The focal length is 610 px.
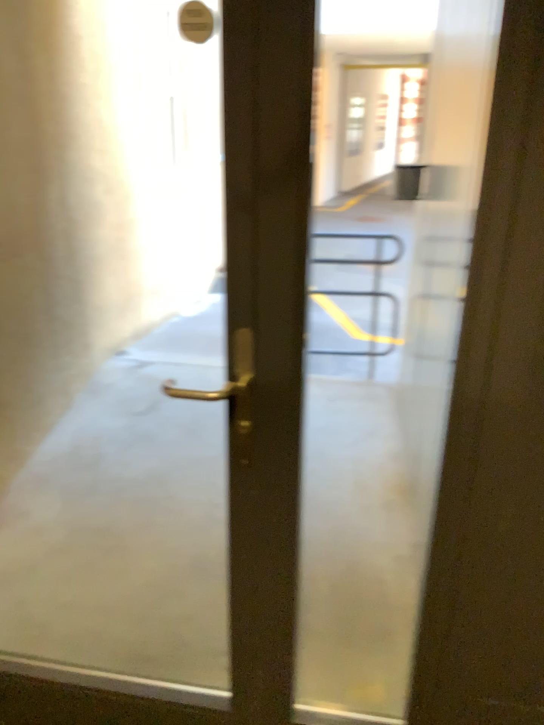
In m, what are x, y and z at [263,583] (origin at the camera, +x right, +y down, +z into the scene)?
(-0.02, 0.49, 1.30)

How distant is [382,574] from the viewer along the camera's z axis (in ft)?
7.15

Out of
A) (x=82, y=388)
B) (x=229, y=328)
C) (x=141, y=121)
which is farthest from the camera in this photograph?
(x=82, y=388)

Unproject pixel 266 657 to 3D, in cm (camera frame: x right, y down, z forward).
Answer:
(-1, 68, 137)

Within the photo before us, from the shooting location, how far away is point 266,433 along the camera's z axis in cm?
117

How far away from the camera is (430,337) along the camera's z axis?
6.52ft

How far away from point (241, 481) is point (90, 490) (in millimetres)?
1617

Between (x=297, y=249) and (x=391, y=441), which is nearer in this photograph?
(x=297, y=249)

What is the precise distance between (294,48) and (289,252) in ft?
1.01

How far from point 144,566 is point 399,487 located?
1.13m

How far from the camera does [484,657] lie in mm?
1266

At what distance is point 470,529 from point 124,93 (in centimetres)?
296

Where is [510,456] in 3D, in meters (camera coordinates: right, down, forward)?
(0.43, 0.18, 1.10)

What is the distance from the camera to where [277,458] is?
1.20 metres

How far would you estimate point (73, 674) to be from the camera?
1.54m

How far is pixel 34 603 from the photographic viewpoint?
2025 millimetres

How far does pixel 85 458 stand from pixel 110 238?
60.0 inches

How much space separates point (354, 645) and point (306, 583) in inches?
12.9

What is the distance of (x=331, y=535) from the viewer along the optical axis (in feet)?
7.89

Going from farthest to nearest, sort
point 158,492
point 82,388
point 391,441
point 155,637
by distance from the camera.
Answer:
point 82,388, point 391,441, point 158,492, point 155,637

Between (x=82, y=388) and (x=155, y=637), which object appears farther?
(x=82, y=388)

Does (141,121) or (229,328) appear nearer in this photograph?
(229,328)

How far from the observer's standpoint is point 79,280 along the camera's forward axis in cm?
357
